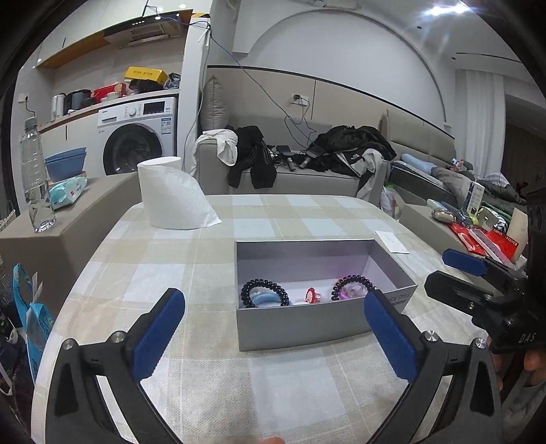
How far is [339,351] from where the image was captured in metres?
0.177

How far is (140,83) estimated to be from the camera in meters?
0.955

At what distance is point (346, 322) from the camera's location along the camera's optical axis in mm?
176

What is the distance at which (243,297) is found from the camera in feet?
0.677

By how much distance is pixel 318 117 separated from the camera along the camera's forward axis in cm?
175.5

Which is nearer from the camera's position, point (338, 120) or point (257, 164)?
point (257, 164)

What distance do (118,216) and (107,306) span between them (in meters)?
0.335

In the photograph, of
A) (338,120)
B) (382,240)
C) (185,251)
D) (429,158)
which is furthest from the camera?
(429,158)

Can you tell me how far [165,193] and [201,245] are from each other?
0.384 feet

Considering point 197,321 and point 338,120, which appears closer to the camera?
point 197,321

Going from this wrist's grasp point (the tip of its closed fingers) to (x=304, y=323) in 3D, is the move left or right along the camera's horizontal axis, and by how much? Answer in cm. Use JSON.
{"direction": "right", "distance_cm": 2.6}

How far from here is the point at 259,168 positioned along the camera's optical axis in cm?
121.1

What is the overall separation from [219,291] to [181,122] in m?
1.299

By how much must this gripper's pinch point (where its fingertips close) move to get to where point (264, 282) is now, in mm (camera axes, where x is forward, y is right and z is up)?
(103, -9, -22)

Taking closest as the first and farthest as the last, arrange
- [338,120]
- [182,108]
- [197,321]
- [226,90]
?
[197,321] → [182,108] → [226,90] → [338,120]

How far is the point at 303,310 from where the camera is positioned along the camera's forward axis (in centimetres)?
15.3

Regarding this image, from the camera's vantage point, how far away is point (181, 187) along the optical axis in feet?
1.155

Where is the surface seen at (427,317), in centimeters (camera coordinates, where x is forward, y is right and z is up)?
(21.1, 20.8, -11.4)

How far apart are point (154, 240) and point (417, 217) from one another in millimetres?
595

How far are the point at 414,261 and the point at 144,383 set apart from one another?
0.440m

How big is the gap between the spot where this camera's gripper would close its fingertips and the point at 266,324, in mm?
44

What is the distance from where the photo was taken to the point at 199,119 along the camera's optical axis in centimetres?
124.9

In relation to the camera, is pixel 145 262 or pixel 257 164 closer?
pixel 145 262

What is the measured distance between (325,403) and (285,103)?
2007mm

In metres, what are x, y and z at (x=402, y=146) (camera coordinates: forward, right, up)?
(1.918, 1.485, 0.993)

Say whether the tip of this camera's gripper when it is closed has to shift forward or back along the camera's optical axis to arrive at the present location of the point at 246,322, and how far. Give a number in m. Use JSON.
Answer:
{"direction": "forward", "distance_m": 0.019}

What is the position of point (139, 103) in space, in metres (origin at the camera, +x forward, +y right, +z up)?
(0.950, -0.853, 0.823)
